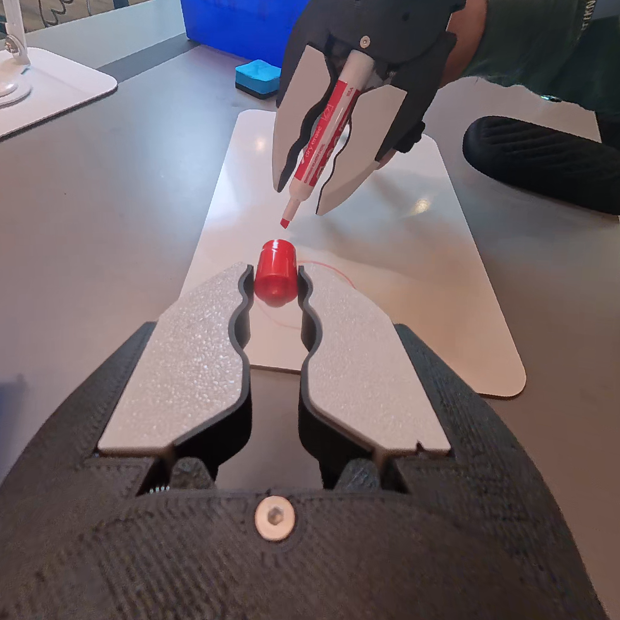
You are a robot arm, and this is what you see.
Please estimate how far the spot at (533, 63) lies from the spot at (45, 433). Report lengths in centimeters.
Approximately 33.5 centimeters.
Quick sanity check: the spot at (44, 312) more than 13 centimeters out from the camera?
Yes
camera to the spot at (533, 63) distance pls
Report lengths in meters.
It's roughly 0.239 meters from the lens.
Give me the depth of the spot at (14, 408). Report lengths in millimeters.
Estimated at 161 millimeters.
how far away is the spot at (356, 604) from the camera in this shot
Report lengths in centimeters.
I'd say 4.5 centimeters.
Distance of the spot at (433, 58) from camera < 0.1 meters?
No
